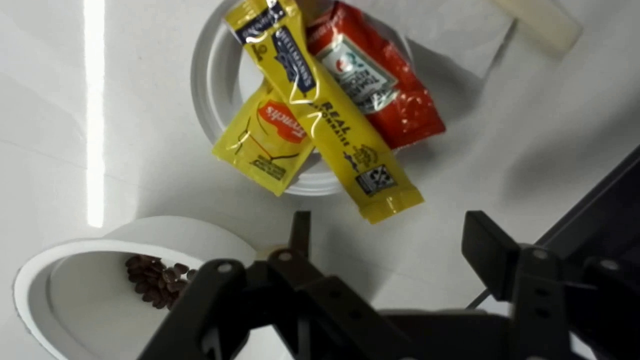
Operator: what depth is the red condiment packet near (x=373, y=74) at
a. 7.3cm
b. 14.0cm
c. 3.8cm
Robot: b
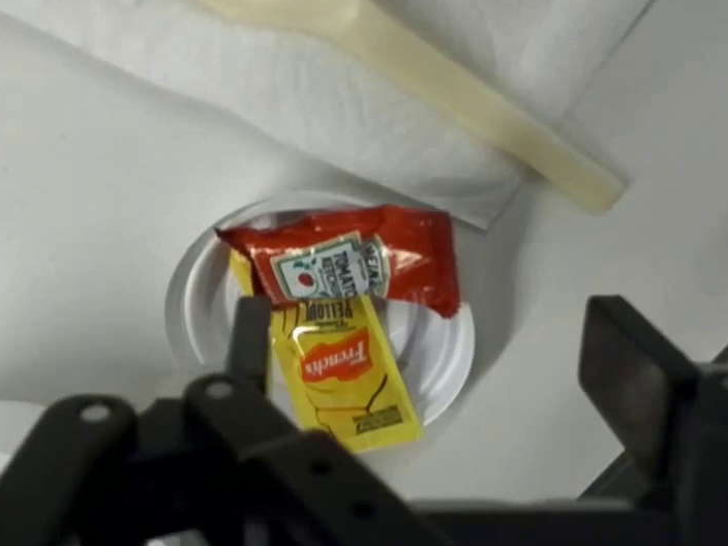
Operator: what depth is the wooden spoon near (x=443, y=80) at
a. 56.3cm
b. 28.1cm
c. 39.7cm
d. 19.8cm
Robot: d
